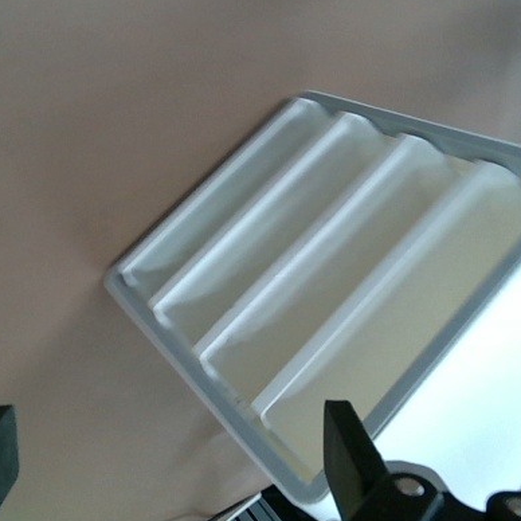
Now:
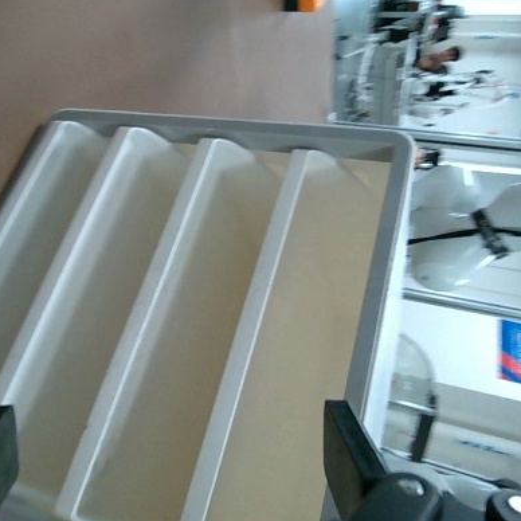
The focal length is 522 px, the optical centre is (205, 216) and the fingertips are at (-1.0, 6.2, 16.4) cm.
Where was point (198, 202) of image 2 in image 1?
[383, 183]
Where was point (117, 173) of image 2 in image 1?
[329, 146]
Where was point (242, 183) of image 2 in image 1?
[431, 179]
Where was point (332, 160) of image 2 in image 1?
[513, 177]
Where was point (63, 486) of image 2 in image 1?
[201, 339]
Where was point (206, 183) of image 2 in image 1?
[396, 171]
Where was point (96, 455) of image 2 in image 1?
[228, 328]
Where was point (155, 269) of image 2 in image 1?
[321, 218]
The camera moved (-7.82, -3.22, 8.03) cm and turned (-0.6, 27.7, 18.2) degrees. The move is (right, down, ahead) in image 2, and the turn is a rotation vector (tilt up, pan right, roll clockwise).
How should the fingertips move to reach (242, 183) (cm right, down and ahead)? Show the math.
In image 1: (431, 179)
Lens distortion: small
Corrected for the turn = (431, 179) rotated by (0.6, -27.7, -18.2) degrees = (148, 151)
Shift in x = 148 − 242 = -94 px
Pixels from centre = 148 − 205 = -57 px
Depth = (focal length × move right − pixels from centre × move ahead) ÷ shift = (522 × (-7.82) − (-57) × 8.03) ÷ (-94) = (-4082.04 − (-457.71)) ÷ (-94) = -3624.33 ÷ (-94) = 38.6 cm
Right of the camera = (x − centre x) × depth ÷ focal length = (242 − 205) × 38.6 ÷ 522 = 2.7 cm
Down from the camera = (y − centre y) × depth ÷ focal length = (183 − 216) × 38.6 ÷ 522 = -2.4 cm
From the fingertips = (right, down, depth) − fingertips = (2.7, -2.4, 38.6) − (-1.0, 6.2, 16.4) = (3.7, -8.6, 22.2) cm
Is that point where the fingertips would close? no
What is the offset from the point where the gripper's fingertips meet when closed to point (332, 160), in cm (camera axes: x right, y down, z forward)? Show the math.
In image 1: (513, 177)
Lens distortion: small
Corrected for the turn = (513, 177) rotated by (0.6, -27.7, -18.2) degrees = (211, 132)
Shift in x = 211 − 332 = -121 px
Pixels from centre = 211 − 205 = 6 px
Depth = (focal length × move right − pixels from centre × move ahead) ÷ shift = (522 × (-7.82) − 6 × 8.03) ÷ (-121) = (-4082.04 − 48.18) ÷ (-121) = -4130.22 ÷ (-121) = 34.1 cm
Right of the camera = (x − centre x) × depth ÷ focal length = (332 − 205) × 34.1 ÷ 522 = 8.3 cm
Down from the camera = (y − centre y) × depth ÷ focal length = (160 − 216) × 34.1 ÷ 522 = -3.7 cm
From the fingertips = (right, down, depth) − fingertips = (8.3, -3.7, 34.1) − (-1.0, 6.2, 16.4) = (9.3, -9.9, 17.7) cm
Is that point where the fingertips would close? no
